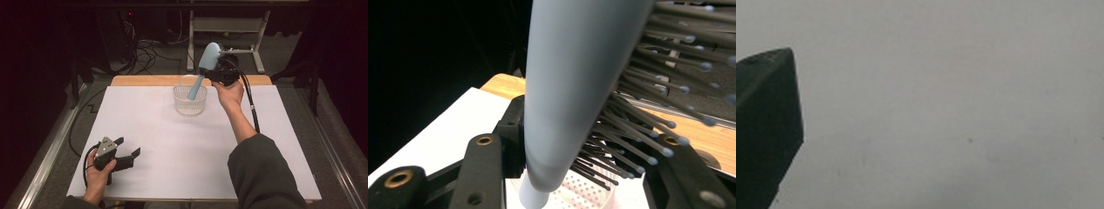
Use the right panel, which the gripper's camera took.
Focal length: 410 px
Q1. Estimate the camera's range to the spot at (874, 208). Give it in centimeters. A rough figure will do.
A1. Approximately 14cm

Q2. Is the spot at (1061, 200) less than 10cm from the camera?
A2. No

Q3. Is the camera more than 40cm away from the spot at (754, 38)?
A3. No

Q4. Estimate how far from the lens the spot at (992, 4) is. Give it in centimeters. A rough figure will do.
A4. Approximately 22cm

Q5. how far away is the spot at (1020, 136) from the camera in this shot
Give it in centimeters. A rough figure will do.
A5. Approximately 16cm

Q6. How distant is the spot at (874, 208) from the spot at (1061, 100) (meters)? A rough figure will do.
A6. Approximately 0.09m

